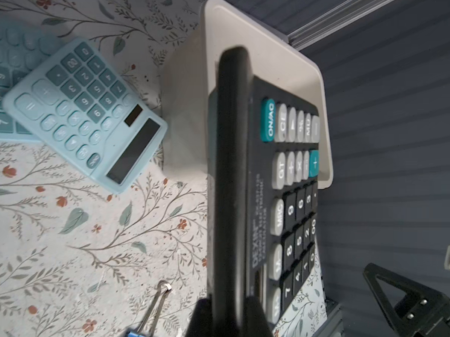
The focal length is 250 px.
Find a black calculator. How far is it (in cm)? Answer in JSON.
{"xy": [281, 161], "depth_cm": 12.3}
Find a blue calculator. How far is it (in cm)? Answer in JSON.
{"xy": [72, 102], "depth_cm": 27.9}
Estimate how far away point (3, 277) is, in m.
0.244
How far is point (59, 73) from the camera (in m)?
0.271
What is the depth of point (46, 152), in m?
0.284
